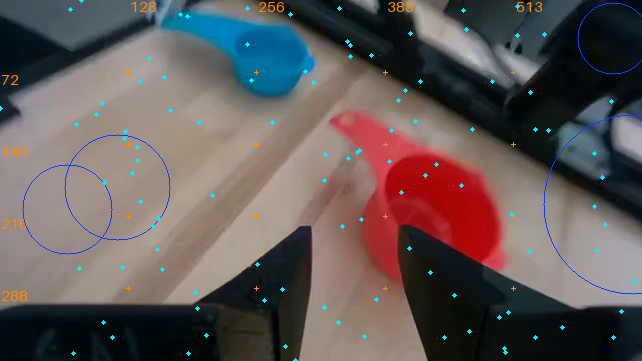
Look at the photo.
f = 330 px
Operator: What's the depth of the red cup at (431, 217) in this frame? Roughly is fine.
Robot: roughly 25 cm
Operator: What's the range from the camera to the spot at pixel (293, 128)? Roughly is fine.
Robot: roughly 28 cm
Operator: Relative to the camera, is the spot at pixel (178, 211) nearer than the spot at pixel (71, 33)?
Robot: yes
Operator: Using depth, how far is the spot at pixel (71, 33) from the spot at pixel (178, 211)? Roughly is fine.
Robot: roughly 20 cm
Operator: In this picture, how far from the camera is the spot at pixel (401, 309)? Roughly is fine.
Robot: roughly 22 cm
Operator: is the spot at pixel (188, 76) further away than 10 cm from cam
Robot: yes
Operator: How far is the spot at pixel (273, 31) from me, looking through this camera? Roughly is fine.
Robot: roughly 29 cm
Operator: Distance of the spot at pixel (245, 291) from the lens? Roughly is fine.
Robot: roughly 6 cm
